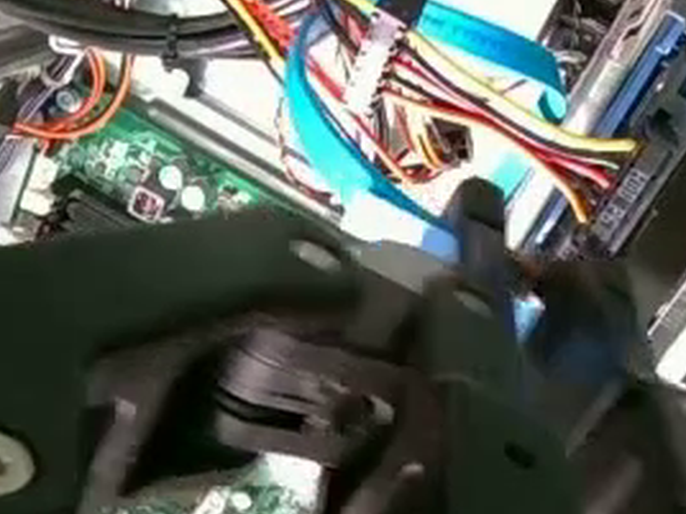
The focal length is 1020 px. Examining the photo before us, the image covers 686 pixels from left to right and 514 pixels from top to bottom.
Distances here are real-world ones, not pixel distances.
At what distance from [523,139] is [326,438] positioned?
7.8 centimetres

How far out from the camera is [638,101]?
0.172m

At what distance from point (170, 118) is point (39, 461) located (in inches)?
11.49

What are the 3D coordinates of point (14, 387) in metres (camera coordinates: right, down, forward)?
(-0.024, 0.010, 0.077)

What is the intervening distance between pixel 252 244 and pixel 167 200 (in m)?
0.249

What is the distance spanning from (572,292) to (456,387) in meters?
0.058

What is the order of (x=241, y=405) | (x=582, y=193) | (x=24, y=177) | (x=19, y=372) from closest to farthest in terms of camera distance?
1. (x=19, y=372)
2. (x=241, y=405)
3. (x=582, y=193)
4. (x=24, y=177)

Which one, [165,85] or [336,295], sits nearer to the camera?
[336,295]

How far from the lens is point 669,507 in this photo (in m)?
0.108

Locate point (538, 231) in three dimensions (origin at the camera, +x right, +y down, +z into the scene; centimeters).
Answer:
(3.7, -0.5, 18.7)

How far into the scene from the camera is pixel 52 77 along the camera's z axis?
33.5 centimetres

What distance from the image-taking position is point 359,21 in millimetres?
171

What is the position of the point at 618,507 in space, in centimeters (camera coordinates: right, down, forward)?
(3.3, 3.0, 11.8)

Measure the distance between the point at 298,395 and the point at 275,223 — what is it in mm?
20

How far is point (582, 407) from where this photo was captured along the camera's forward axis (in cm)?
13.4

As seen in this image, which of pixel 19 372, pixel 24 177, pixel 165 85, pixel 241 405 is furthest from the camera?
pixel 24 177

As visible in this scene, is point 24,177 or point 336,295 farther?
point 24,177

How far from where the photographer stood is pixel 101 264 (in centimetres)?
9.7

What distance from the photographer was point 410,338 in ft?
0.388

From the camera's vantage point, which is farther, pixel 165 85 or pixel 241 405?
pixel 165 85

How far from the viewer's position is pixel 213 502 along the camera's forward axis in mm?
401

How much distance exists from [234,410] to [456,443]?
1.14 inches

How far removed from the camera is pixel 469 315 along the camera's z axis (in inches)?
4.79
